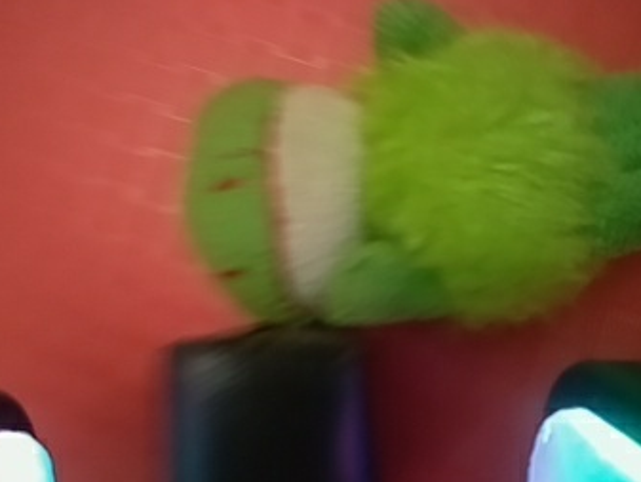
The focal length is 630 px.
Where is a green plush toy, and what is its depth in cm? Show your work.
Pixel: (484, 170)
Edges: (469, 323), (483, 30)
Size in the image = √((483 − 469)² + (323 − 30)²) = 293 px
Actual size ≈ 4.1 cm
Distance = focal length × actual size ÷ size in the image = 630 × 4.1 ÷ 293 = 8.8 cm
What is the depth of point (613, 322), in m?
0.104
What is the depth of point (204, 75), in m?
0.122
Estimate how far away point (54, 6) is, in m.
0.129
